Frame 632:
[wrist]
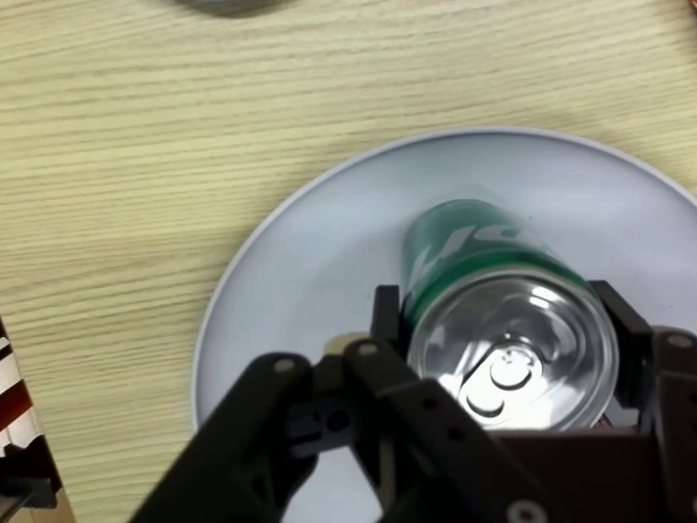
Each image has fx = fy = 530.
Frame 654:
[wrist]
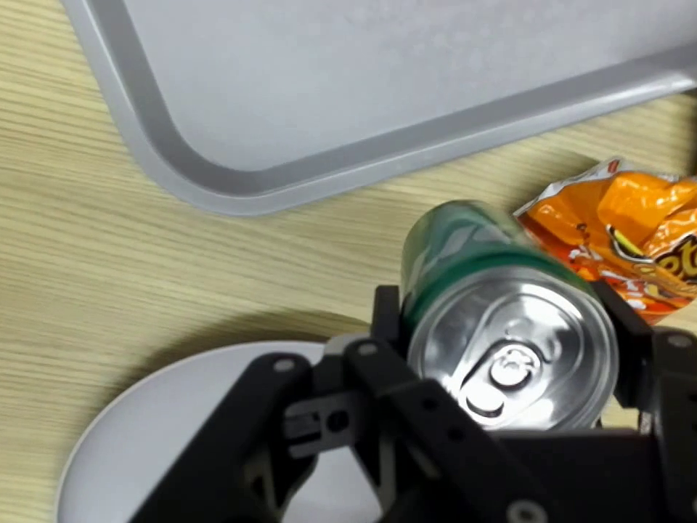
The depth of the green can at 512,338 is 13.6 centimeters.
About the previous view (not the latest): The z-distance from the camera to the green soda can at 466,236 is 16.4 centimeters.
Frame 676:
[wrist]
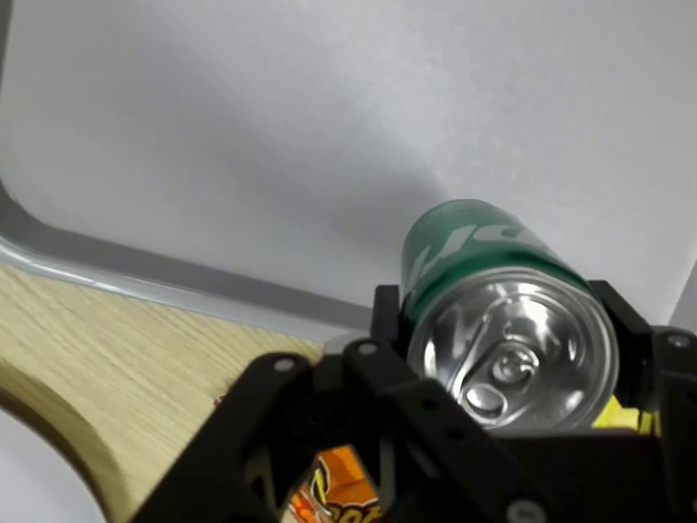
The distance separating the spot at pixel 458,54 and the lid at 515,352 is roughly 17.8 centimeters.
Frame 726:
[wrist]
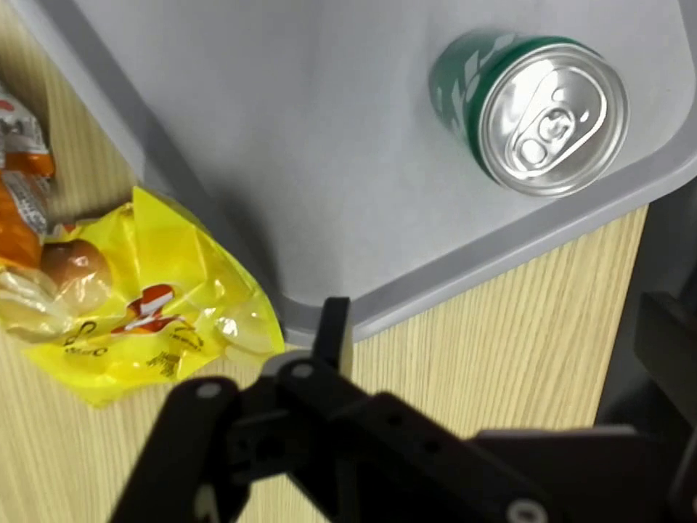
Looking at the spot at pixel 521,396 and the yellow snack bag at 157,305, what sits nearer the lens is the yellow snack bag at 157,305.
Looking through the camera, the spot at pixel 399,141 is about 28.6 centimeters away.
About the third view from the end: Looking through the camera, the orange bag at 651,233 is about 24.0 centimeters away.
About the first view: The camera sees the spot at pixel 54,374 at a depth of 27.5 centimeters.
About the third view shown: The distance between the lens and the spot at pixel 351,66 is 26.0 centimeters.
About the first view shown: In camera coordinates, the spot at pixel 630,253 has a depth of 22.3 centimeters.
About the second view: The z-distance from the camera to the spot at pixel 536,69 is 26.2 centimeters.
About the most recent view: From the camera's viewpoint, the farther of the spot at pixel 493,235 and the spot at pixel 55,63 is the spot at pixel 493,235.
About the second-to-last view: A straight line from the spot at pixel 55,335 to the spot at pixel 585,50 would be 31.3 centimeters long.
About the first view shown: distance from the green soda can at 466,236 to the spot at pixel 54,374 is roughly 22.1 centimeters
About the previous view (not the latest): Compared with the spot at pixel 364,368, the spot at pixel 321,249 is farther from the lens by 17.2 centimeters.
